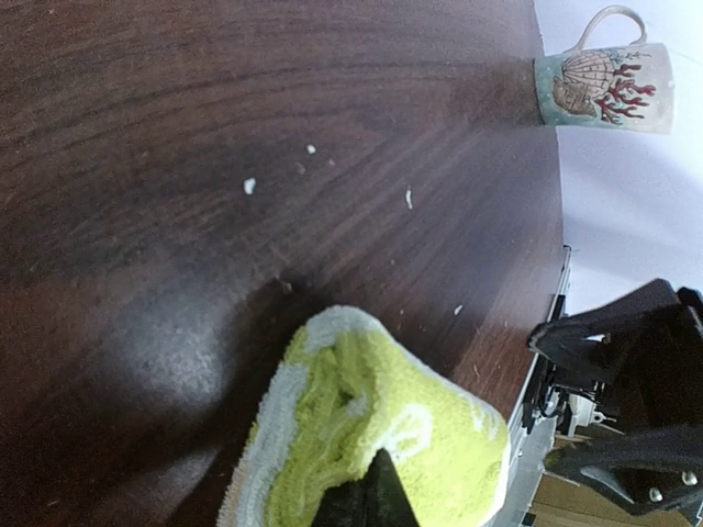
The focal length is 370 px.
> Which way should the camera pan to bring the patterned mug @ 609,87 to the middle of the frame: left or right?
right
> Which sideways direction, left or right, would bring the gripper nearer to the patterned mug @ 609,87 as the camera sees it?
right
